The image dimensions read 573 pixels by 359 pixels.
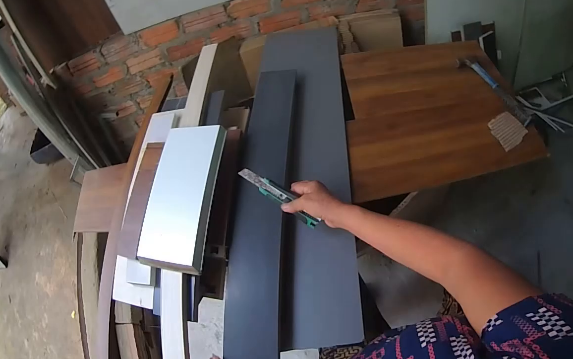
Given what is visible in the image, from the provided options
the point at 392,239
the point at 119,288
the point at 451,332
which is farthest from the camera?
the point at 119,288

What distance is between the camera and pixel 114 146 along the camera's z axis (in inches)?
52.80

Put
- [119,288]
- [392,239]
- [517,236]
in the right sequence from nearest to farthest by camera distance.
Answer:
[392,239], [119,288], [517,236]

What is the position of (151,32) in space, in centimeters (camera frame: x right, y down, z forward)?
(-54.4, -51.9, 99.1)

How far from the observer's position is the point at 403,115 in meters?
0.680

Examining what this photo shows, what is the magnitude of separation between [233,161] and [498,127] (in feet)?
2.057

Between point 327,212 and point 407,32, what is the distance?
1072 millimetres

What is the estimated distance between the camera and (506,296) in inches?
9.04

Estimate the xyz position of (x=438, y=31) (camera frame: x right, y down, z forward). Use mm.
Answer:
(577, -560, 964)

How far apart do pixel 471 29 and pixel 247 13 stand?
2.949 feet

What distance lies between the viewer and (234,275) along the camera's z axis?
0.550 metres

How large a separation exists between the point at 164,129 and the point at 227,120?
163mm

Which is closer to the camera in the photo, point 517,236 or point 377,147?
point 377,147

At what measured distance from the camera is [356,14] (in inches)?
40.78

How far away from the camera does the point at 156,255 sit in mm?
527

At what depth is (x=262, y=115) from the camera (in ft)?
2.364

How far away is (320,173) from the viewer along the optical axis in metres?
0.645

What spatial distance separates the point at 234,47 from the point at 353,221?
2.792 feet

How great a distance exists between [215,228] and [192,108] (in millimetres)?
305

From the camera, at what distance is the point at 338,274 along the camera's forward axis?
0.531 meters

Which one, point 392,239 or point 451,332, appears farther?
point 392,239

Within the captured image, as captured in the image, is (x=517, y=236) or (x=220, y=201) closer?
(x=220, y=201)

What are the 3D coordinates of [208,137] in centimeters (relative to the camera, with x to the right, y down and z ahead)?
(-16.4, -8.1, 62.2)
